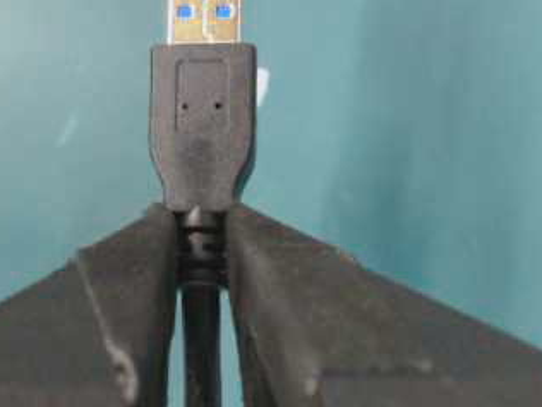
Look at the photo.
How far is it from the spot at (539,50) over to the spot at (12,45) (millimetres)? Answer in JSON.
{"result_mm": 102}

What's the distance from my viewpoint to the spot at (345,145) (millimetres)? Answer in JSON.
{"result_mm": 215}

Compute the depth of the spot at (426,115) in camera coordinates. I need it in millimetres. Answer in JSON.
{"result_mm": 216}

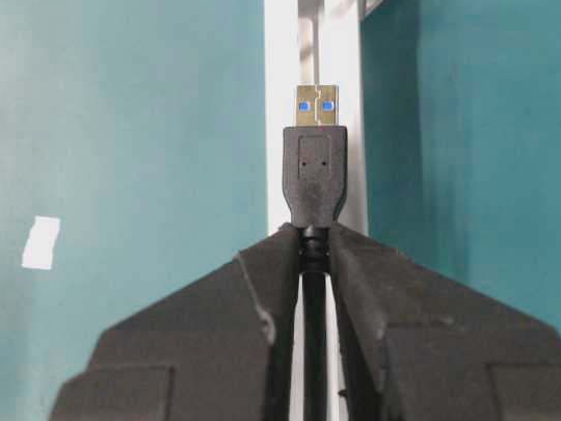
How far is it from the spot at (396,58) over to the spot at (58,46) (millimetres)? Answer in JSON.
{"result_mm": 119}

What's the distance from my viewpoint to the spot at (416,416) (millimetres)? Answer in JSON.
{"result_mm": 67}

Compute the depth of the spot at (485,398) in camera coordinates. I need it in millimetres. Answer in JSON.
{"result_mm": 69}

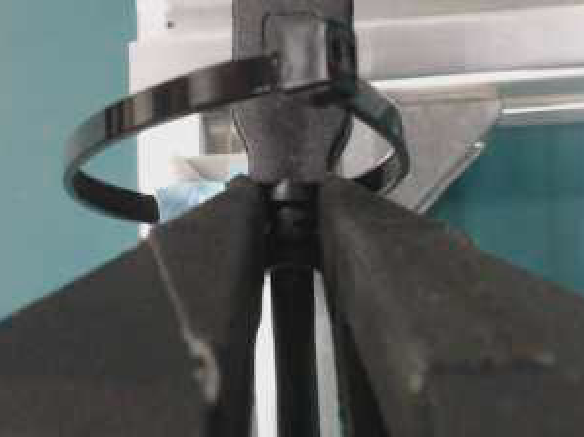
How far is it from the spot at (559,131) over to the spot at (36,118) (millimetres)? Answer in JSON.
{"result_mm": 94}

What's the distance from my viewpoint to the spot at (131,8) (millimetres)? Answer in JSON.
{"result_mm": 235}

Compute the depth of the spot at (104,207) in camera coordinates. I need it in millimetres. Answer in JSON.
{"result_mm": 176}

